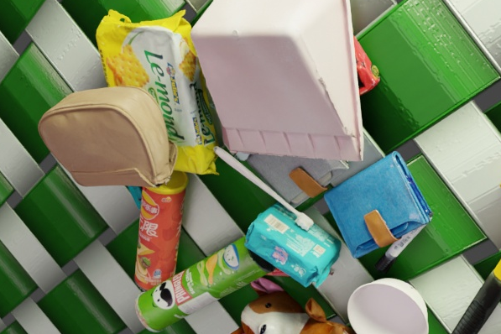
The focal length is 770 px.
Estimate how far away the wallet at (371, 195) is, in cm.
103.8
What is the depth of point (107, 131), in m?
1.050
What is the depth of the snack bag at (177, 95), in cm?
112.0
